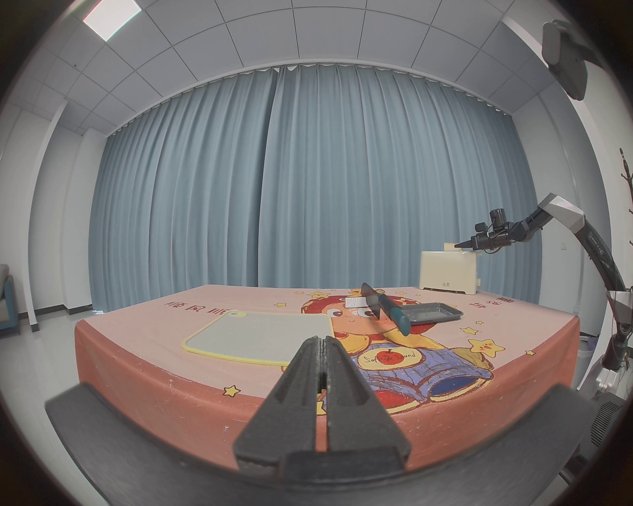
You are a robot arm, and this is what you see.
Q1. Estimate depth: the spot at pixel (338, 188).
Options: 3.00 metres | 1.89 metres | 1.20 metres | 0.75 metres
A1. 1.20 metres

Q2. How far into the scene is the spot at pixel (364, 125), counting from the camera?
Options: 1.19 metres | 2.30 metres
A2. 1.19 metres

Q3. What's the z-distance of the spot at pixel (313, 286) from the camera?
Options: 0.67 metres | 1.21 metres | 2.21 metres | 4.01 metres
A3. 1.21 metres

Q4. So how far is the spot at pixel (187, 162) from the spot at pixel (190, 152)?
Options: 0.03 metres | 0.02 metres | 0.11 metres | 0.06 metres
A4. 0.11 metres

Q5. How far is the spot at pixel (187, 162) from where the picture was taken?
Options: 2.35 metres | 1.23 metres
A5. 1.23 metres

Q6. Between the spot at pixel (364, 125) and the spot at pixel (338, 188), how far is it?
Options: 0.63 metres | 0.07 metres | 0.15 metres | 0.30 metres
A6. 0.63 metres

